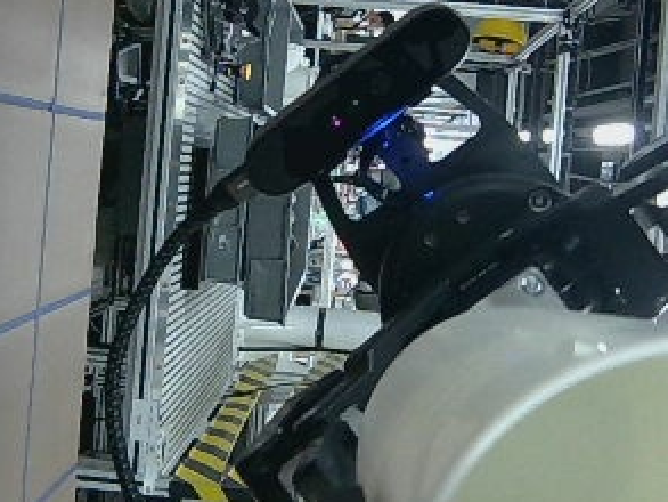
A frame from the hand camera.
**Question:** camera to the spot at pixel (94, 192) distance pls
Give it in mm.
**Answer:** 1406 millimetres

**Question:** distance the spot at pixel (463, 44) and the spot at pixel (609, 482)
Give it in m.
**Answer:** 0.187 metres

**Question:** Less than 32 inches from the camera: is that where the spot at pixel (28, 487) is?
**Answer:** no

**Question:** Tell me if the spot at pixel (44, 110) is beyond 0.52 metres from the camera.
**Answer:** yes

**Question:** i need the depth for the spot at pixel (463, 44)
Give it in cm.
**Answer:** 35.8 centimetres

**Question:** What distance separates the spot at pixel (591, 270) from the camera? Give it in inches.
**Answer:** 13.6 inches

